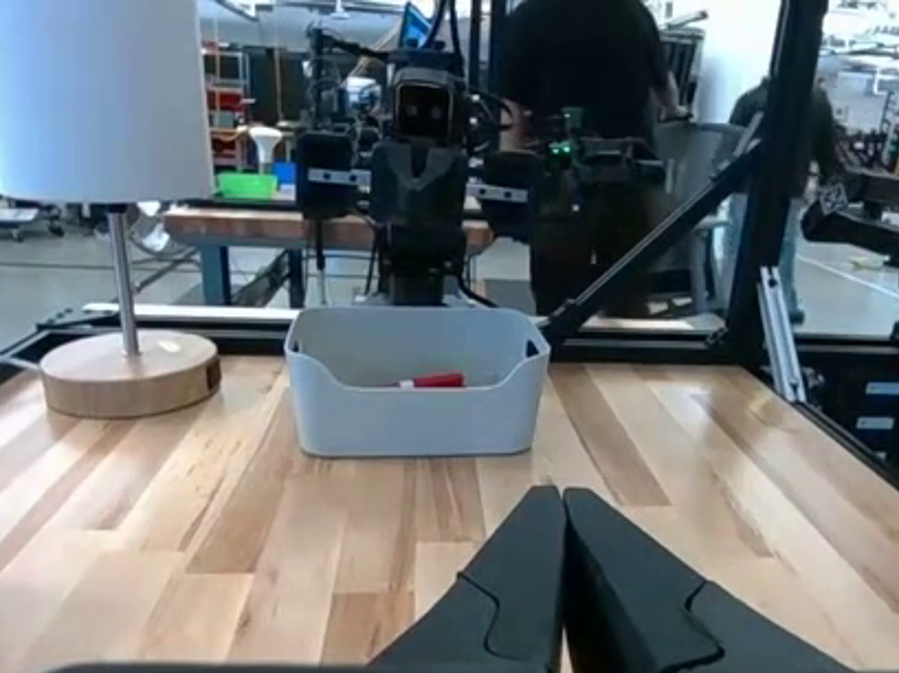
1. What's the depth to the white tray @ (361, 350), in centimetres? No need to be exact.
about 64 centimetres
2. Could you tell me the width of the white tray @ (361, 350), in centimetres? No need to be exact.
about 19 centimetres
